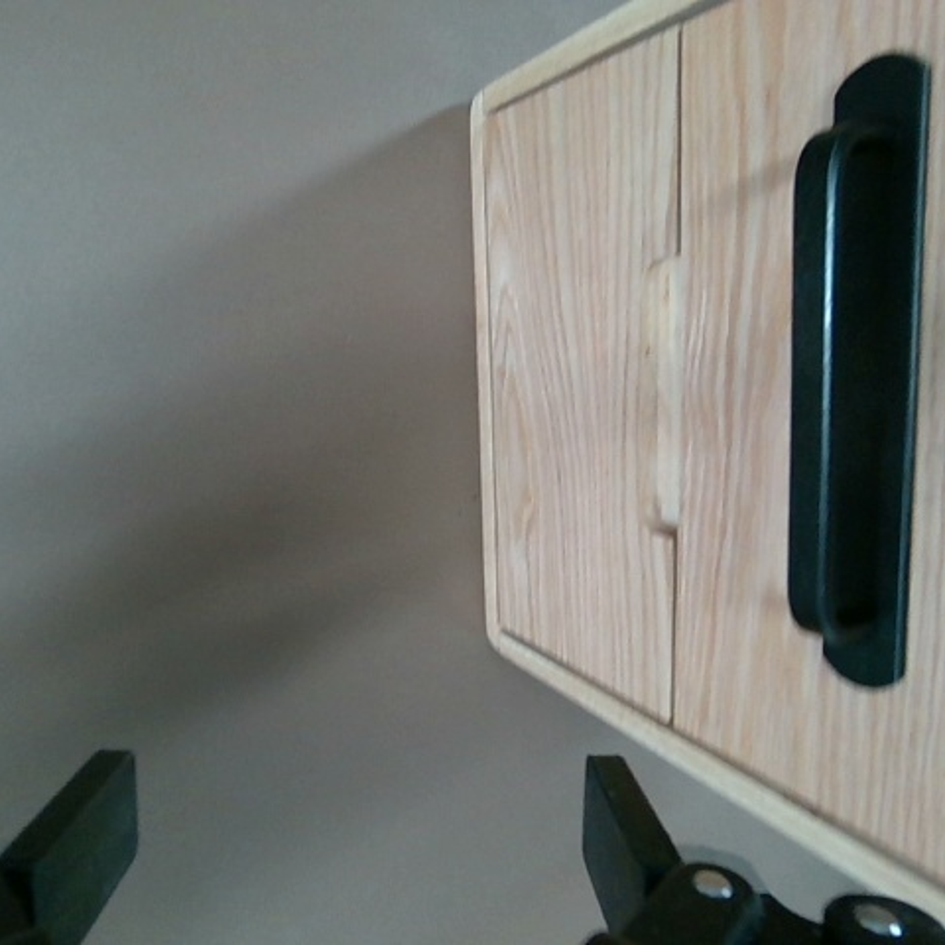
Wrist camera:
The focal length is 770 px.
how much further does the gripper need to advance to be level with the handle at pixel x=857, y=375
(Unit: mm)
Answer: 100
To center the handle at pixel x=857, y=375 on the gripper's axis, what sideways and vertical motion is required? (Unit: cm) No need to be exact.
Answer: right 16, up 7
